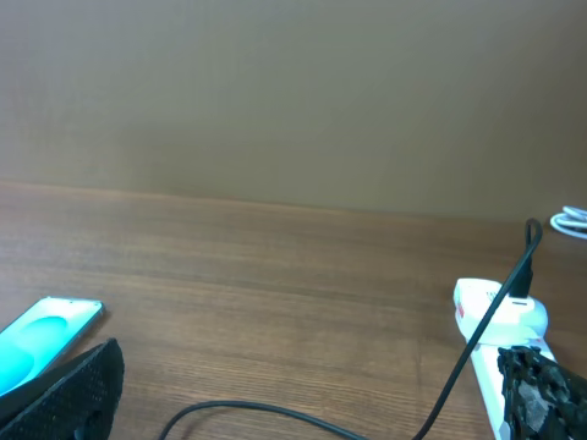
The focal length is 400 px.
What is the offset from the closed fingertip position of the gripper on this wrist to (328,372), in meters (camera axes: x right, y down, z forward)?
(0.025, 0.094, 0.239)

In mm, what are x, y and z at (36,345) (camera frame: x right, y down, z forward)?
(-220, 108, 350)

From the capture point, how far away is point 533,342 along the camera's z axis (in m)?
0.322

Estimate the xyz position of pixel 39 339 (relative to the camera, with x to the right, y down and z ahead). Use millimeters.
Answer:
(-221, 104, 356)

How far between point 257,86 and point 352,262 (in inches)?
11.59

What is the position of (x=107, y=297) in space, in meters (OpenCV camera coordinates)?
(-0.193, 0.081, 0.422)

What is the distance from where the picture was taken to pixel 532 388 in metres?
0.081

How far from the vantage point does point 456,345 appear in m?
0.365

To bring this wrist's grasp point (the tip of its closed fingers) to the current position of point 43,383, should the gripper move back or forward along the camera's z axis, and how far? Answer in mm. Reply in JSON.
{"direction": "back", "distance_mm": 22}

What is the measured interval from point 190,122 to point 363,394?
0.477 meters

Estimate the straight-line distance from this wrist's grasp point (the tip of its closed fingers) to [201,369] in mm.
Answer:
270

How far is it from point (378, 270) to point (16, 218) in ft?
1.690

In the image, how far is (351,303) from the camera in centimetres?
42.0

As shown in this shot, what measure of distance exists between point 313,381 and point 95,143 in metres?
0.543

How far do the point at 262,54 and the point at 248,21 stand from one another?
0.046 meters

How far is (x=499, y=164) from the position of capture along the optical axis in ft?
1.917

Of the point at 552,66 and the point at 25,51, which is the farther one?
the point at 25,51

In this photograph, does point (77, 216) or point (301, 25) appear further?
point (77, 216)

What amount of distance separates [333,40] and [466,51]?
18.3 cm

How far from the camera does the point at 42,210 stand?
0.609 meters

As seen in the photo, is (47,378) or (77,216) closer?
(47,378)

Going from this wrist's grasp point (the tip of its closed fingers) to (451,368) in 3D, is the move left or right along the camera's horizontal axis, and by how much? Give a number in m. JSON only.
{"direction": "right", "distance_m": 0.134}

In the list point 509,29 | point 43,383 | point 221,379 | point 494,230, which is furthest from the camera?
point 494,230

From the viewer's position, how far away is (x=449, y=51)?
52.9 cm

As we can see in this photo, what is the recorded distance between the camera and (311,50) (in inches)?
21.82

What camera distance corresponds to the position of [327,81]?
22.37 inches

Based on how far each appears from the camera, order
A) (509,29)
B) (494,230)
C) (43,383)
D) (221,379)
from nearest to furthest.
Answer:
(43,383) < (221,379) < (509,29) < (494,230)
